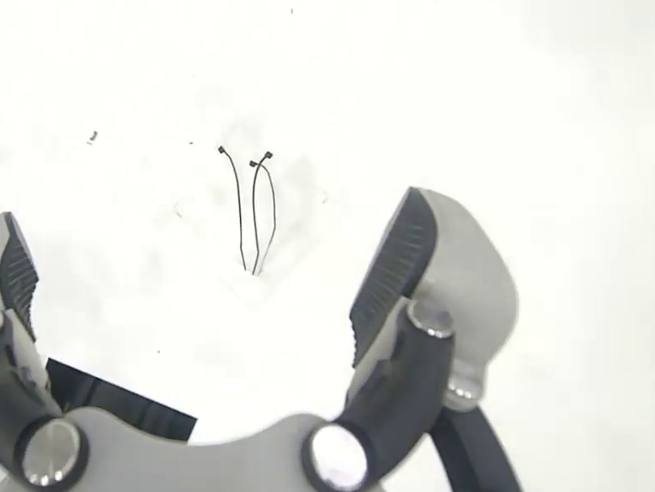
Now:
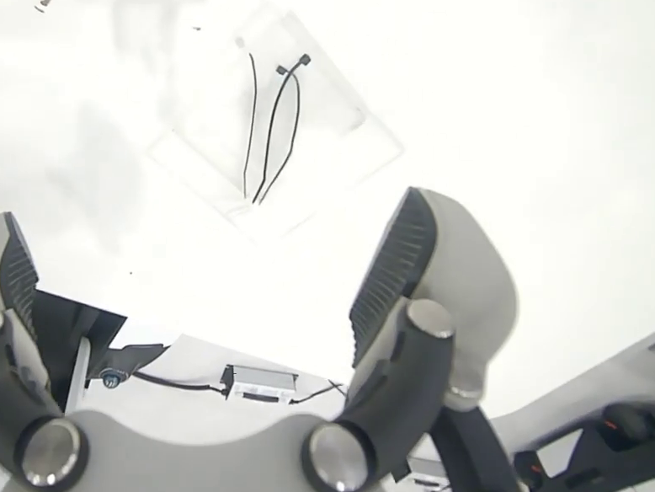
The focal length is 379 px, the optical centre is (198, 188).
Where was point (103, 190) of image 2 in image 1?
[130, 272]
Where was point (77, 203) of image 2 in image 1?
[111, 284]
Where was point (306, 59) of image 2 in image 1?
[269, 154]
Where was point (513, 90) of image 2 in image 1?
[447, 162]
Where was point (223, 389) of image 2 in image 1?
out of view
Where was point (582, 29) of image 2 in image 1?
[483, 110]
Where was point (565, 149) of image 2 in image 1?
[524, 208]
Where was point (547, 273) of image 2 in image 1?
[581, 344]
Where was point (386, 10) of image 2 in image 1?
[320, 115]
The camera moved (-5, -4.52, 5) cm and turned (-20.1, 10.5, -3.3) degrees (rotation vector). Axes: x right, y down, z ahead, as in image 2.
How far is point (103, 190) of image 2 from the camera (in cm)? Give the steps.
In image 1: (130, 272)
Lens distortion: small
Without the rotation = (130, 272) rotated by (20.1, -10.5, 3.3) degrees = (55, 132)
Disparity in y = 132 - 190 = -58 px
Pixels from centre = 132 - 188 = -56 px
Depth = (focal length * move down - pixels from centre * move ahead) / disparity = (379 * (-4.52) - (-56) * 5) / (-58) = (-1713.08 - (-280)) / (-58) = -1433.08 / (-58) = 24.7 cm
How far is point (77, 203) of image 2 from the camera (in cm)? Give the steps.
In image 1: (111, 284)
Lens distortion: small
Without the rotation = (111, 284) rotated by (20.1, -10.5, 3.3) degrees = (35, 143)
Disparity in y = 143 - 203 = -60 px
Pixels from centre = 143 - 188 = -45 px
Depth = (focal length * move down - pixels from centre * move ahead) / disparity = (379 * (-4.52) - (-45) * 5) / (-60) = (-1713.08 - (-225)) / (-60) = -1488.08 / (-60) = 24.8 cm
